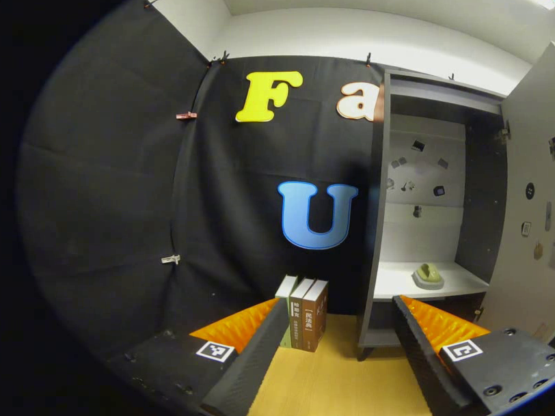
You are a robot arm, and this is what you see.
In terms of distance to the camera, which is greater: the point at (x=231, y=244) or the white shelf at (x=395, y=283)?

The point at (x=231, y=244)

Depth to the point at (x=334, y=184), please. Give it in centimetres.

87.9 cm

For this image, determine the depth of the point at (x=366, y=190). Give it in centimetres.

84.4 cm

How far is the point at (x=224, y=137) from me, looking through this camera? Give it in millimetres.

926 mm

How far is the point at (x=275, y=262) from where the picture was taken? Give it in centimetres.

94.8 cm

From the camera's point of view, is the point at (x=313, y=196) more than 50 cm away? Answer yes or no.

Yes

